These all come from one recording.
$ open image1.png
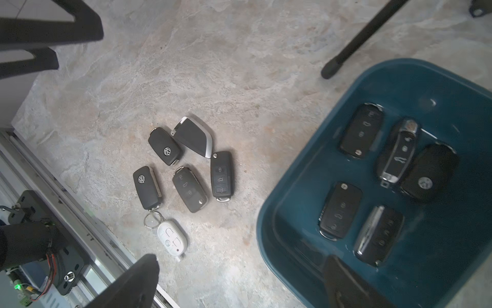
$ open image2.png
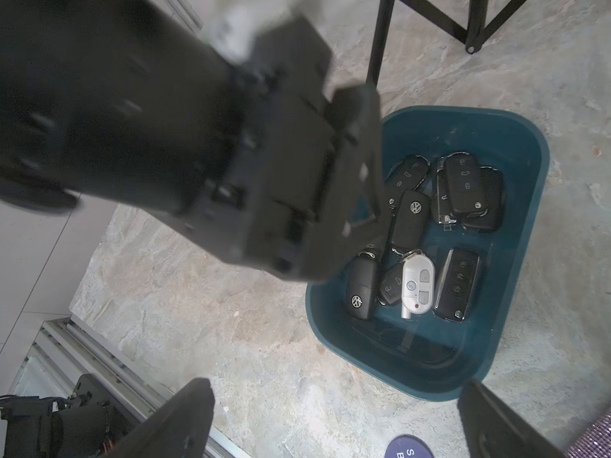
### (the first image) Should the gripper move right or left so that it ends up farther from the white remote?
Right.

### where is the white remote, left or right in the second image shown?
Right.

